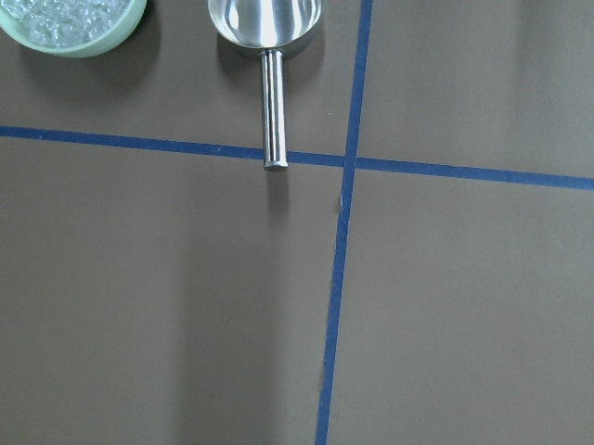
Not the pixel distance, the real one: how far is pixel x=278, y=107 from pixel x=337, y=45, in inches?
3.8
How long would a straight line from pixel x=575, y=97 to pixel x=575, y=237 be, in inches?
4.8
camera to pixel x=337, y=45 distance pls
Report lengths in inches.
15.1
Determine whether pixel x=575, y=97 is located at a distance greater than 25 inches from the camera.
No.
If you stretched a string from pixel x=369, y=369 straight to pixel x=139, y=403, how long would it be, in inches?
8.3
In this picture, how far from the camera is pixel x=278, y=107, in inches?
13.2
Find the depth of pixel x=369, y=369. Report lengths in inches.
14.9
